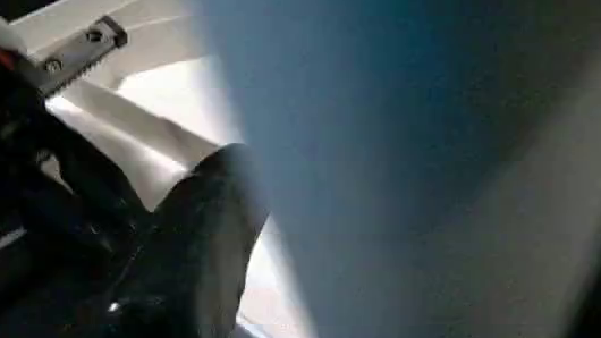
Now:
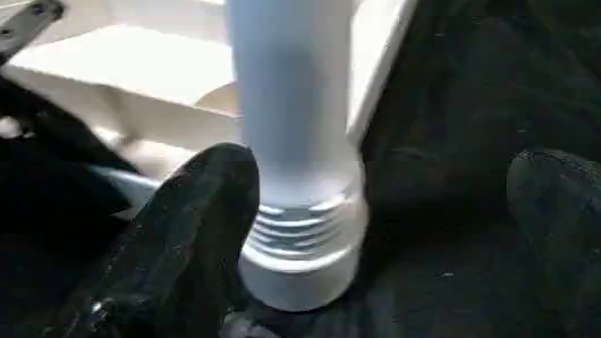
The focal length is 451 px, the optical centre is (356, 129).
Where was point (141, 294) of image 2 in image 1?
on the gripper
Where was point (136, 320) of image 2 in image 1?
on the gripper
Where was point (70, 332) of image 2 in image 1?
on the gripper
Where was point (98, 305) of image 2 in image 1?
on the gripper
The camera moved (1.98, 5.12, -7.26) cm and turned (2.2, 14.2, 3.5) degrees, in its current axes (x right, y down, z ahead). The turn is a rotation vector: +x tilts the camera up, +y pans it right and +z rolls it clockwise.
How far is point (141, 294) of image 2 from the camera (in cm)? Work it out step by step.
Match in image 1: it moves with the camera, so can't triangulate
Estimated depth ≈ 5.6 cm
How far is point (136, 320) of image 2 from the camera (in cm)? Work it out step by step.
Match in image 1: it moves with the camera, so can't triangulate
Estimated depth ≈ 5.5 cm
